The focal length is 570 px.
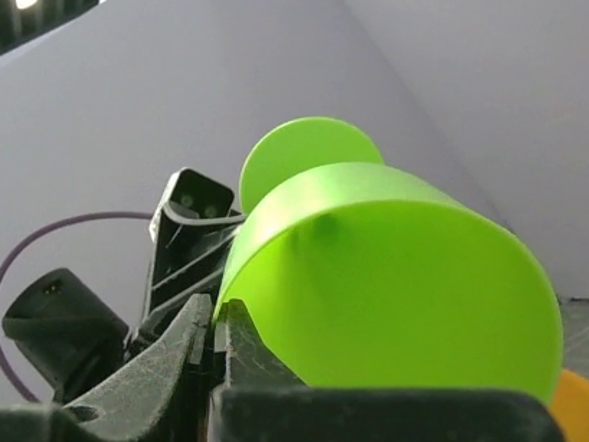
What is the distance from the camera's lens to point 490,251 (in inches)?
5.80

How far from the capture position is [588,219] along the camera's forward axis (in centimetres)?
90.9

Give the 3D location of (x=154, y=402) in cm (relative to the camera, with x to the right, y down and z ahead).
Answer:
(-1.9, 2.5, 7.5)

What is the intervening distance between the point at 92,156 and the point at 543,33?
0.649 m

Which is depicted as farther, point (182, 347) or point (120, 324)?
point (120, 324)

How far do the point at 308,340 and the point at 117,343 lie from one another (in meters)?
0.204

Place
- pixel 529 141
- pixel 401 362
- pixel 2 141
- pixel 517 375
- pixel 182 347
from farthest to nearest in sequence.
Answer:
1. pixel 529 141
2. pixel 2 141
3. pixel 401 362
4. pixel 517 375
5. pixel 182 347

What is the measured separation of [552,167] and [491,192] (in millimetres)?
151

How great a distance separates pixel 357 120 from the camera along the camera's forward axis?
0.987 meters

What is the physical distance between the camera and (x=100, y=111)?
2.806 ft

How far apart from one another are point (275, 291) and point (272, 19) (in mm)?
856

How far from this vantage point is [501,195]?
1.023 metres

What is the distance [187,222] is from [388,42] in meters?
0.786

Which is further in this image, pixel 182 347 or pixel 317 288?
pixel 317 288

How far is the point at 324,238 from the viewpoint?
7.24 inches

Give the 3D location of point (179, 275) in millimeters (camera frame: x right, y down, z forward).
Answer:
(-57, 27, 274)

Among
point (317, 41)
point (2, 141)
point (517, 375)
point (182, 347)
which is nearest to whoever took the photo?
point (182, 347)

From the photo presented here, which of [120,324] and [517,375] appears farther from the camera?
[120,324]

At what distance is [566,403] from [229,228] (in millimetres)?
251

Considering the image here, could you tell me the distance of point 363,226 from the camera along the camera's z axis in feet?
0.575

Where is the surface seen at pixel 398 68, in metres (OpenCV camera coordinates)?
(0.178, -0.265, 1.012)

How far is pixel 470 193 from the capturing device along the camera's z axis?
3.419 feet

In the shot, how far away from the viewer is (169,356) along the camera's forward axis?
96 mm
